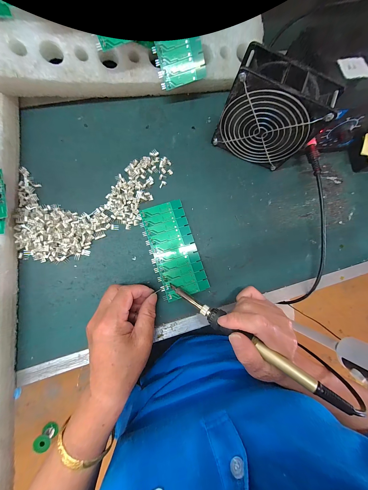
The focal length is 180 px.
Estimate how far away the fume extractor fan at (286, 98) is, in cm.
25.5
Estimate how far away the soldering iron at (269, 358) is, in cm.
20.5
